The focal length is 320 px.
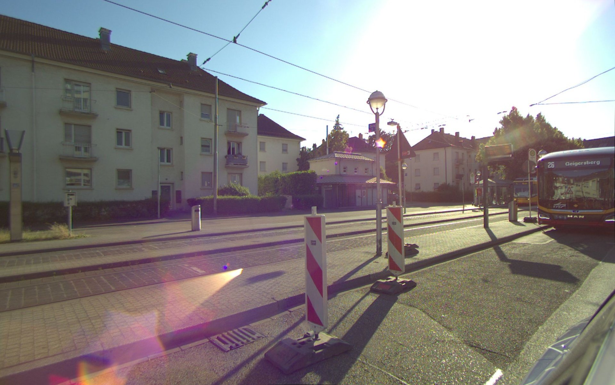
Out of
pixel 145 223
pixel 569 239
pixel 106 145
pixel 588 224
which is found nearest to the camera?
pixel 569 239

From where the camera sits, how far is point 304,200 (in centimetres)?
2967

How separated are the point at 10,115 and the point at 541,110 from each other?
7254 cm

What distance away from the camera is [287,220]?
1894 cm

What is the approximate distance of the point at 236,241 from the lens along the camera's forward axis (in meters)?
10.0

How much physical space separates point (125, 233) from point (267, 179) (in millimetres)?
22721

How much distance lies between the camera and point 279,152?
164 feet

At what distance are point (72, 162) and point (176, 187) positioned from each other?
7369mm

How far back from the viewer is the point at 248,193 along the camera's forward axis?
88.8 ft

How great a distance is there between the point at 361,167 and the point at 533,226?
25957 mm

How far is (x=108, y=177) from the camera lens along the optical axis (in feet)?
75.3

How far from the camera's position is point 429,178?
63698 mm

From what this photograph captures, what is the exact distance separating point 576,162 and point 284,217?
15.1 meters

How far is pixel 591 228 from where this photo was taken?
1306cm

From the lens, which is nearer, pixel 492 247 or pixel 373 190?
pixel 492 247

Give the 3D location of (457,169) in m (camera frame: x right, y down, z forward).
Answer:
(29.72, -3.62, 61.32)

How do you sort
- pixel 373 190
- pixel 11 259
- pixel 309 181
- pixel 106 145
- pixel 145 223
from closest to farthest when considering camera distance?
pixel 11 259 → pixel 145 223 → pixel 106 145 → pixel 309 181 → pixel 373 190

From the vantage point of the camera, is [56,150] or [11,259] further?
[56,150]

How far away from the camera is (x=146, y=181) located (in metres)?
24.6

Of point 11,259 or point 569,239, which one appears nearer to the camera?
point 11,259

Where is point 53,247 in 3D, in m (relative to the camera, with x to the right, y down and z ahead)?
(-7.47, 1.68, 9.49)

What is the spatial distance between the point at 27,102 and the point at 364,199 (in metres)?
29.7

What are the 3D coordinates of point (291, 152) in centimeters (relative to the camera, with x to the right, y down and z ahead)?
(-194, -561, 5130)
